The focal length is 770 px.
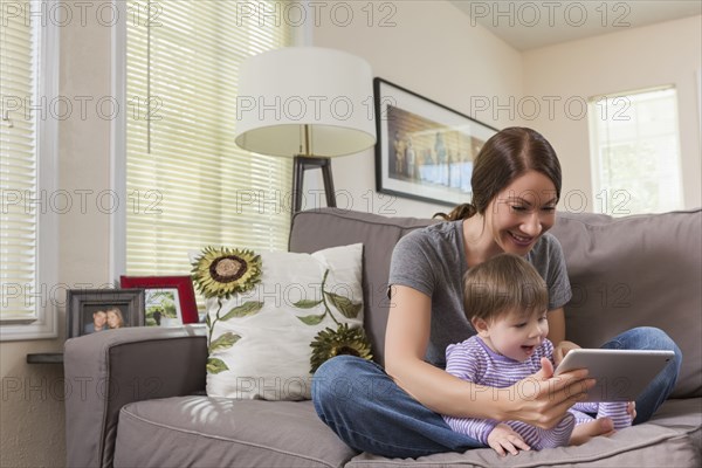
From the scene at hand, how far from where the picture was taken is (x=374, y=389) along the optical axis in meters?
1.39

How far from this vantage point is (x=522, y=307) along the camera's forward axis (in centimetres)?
139

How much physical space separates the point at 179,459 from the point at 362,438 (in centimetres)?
49

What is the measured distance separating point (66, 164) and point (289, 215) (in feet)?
4.00

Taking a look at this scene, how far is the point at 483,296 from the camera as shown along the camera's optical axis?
4.70 ft

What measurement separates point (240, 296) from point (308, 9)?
6.69 ft

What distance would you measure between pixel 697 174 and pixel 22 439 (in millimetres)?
4461

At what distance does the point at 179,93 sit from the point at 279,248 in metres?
0.82

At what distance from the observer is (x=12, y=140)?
2.28m

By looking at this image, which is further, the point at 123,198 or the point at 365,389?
the point at 123,198

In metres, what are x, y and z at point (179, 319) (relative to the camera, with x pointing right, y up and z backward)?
(-0.56, -0.28, -2.52)

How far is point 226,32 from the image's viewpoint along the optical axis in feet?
10.7

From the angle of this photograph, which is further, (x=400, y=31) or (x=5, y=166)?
(x=400, y=31)

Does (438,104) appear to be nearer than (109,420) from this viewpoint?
No

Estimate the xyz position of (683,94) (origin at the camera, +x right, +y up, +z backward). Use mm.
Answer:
(2265, 951, -5230)

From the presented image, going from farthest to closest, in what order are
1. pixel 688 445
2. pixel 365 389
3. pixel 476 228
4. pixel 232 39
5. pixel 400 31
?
1. pixel 400 31
2. pixel 232 39
3. pixel 476 228
4. pixel 365 389
5. pixel 688 445

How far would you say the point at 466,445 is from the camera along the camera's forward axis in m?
1.36

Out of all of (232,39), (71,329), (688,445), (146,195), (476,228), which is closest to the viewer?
(688,445)

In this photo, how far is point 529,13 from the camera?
5.20m

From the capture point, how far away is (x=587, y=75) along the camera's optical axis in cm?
560

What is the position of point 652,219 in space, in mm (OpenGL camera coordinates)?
(732, 36, -1867)

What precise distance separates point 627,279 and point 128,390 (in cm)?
122

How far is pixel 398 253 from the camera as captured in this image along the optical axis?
1.67m
